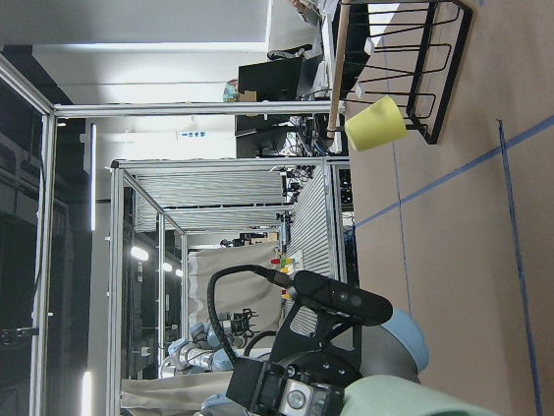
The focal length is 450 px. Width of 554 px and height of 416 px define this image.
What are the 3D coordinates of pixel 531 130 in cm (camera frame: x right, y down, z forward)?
(30.3, -9.2, 54.5)

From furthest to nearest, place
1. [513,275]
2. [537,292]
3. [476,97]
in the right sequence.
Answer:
[476,97], [513,275], [537,292]

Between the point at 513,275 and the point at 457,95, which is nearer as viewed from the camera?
the point at 513,275

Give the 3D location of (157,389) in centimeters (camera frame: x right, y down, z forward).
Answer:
(-47.9, 72.9, 181.9)

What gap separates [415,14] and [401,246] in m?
0.474

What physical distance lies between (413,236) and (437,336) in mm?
202

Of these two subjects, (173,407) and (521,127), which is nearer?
(521,127)

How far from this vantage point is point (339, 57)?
75.4 centimetres

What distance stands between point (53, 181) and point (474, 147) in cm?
114.0

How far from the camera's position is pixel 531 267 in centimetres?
55.7

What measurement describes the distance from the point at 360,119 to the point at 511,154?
24.8 cm

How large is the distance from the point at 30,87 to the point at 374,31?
0.936 m

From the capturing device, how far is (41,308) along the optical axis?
4.035ft

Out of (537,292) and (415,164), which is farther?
(415,164)

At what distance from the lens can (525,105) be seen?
555 mm

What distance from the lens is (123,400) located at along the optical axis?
176.5 cm

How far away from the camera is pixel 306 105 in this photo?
1433 mm

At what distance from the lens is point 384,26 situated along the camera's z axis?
105.2cm

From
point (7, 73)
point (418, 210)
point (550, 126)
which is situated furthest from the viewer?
point (7, 73)

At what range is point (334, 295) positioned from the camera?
410 mm

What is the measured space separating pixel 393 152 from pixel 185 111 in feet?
2.332

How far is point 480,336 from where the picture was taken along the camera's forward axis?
683 mm

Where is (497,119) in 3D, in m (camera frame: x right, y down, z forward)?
(0.296, -0.119, 0.616)
